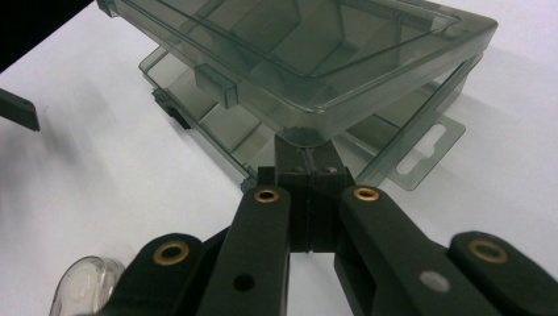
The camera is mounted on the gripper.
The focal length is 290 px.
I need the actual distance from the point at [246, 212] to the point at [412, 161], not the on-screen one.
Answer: 94 millimetres
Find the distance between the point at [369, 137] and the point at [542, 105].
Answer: About 94 millimetres, straight-line.
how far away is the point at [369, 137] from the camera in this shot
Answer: It's 181 millimetres away.
